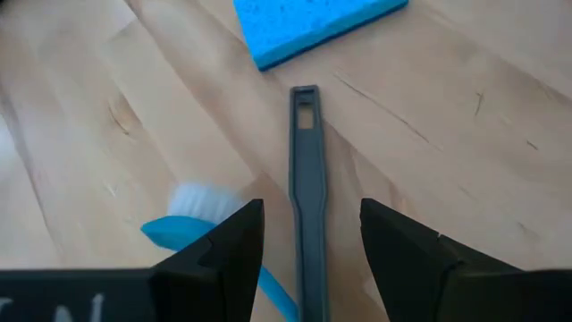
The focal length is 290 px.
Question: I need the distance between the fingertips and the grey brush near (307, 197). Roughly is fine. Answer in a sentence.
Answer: The grey brush near (307, 197) is 4 centimetres away.

